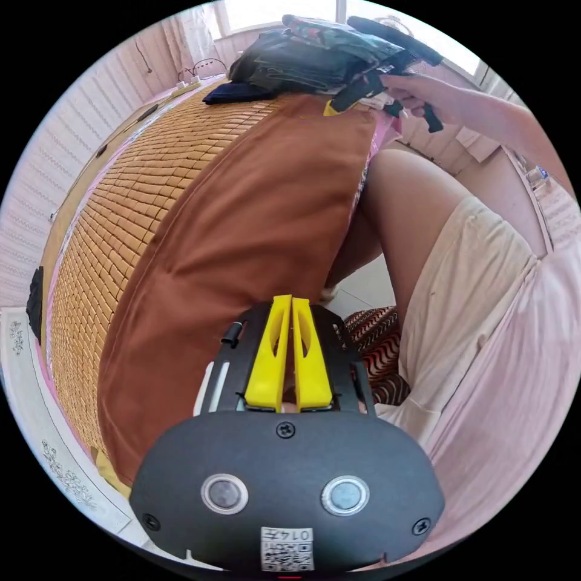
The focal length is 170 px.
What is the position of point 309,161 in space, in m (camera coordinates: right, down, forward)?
(0.030, -0.229, 0.235)

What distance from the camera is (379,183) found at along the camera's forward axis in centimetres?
25.7

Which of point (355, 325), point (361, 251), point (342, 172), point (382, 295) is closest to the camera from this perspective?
point (342, 172)

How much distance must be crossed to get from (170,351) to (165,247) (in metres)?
0.163

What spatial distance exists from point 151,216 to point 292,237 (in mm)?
304

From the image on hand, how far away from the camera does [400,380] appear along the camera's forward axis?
0.705ft

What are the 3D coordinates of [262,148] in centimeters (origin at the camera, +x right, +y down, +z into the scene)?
(-5.6, -27.7, 24.5)

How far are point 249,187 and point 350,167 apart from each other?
175mm

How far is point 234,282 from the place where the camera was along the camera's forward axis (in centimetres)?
21.5

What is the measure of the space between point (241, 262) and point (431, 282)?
24.5cm

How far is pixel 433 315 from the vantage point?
16.0 cm

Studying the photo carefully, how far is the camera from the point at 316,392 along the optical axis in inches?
2.50

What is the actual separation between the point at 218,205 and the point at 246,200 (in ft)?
0.151

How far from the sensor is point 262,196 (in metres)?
0.227

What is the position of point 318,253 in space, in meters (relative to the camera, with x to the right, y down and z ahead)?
(0.035, -0.058, 0.224)

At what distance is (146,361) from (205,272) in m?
0.190

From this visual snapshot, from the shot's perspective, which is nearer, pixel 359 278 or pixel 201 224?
pixel 201 224

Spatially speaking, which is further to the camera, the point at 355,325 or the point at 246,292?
the point at 355,325

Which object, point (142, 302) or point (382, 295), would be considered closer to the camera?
point (142, 302)

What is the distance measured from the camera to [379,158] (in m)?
0.259

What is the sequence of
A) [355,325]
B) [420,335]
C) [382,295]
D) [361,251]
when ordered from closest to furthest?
[420,335] < [361,251] < [355,325] < [382,295]

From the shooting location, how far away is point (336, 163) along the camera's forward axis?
0.234 meters

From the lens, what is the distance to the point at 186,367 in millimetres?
204
